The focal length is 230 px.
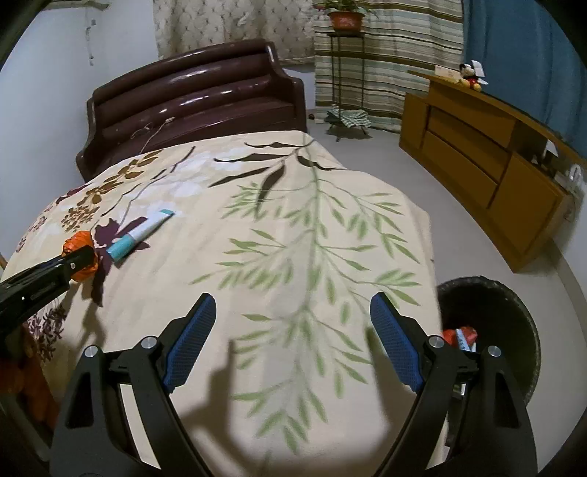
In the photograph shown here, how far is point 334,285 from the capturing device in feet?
0.509

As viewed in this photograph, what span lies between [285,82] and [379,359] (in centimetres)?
195.7

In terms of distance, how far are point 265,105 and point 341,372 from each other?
1870 millimetres

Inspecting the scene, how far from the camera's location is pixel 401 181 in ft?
4.243

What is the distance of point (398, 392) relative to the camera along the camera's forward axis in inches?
3.86

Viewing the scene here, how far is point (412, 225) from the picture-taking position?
0.194 m

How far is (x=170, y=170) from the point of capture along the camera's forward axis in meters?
0.334

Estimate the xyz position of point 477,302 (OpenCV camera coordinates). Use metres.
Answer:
(0.295, 0.105, 0.262)

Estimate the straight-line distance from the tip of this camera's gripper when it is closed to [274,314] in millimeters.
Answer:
26

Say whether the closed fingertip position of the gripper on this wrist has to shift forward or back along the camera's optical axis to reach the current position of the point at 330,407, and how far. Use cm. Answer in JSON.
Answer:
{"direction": "back", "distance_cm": 3.1}

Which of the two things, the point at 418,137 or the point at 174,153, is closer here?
the point at 174,153

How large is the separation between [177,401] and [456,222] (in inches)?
52.71

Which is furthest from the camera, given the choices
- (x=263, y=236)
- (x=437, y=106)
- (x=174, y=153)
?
(x=437, y=106)

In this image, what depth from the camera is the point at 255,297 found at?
0.156 meters

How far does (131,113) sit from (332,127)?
1924mm

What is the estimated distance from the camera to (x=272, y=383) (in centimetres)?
11.2

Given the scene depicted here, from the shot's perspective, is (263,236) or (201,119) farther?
(201,119)

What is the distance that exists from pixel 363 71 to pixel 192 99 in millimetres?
1493

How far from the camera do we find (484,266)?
794mm

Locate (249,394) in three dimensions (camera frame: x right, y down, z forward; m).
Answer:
(-0.026, 0.092, 0.108)

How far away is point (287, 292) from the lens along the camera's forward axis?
0.156 m

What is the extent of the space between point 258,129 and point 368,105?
104.2 centimetres

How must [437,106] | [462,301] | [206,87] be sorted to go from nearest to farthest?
1. [462,301]
2. [437,106]
3. [206,87]

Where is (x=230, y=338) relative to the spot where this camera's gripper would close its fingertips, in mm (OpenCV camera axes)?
(-43, 30, 5)

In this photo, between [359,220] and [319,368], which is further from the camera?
[359,220]

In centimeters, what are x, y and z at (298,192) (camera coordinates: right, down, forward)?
(0.5, -4.7, 23.8)

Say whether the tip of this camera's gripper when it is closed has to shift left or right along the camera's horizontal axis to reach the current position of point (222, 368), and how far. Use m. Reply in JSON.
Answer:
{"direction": "left", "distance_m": 0.046}
